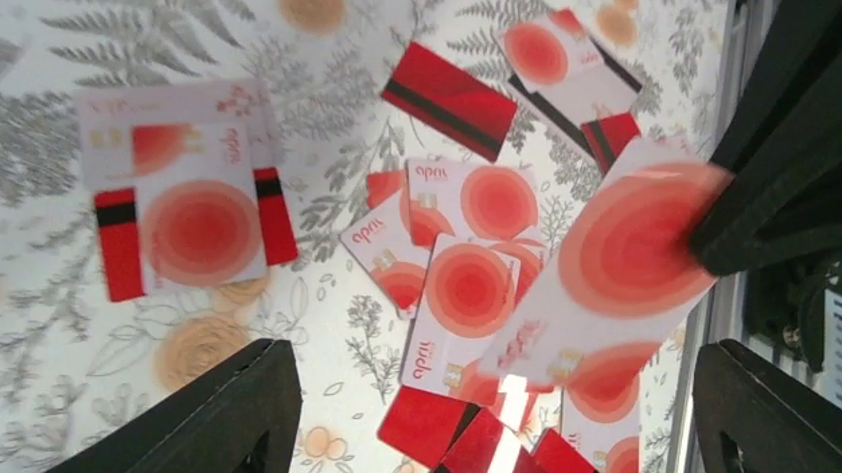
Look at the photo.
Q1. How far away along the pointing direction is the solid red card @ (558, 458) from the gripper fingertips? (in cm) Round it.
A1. That'd be 15 cm.

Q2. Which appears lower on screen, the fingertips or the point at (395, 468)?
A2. In the picture, the point at (395, 468) appears lower than the fingertips.

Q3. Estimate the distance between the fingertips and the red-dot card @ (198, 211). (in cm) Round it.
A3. 24 cm in a straight line.

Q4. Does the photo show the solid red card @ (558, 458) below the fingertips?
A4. Yes.

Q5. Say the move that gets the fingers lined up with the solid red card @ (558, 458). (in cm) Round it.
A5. 4 cm right and 21 cm down, then it's aligned.

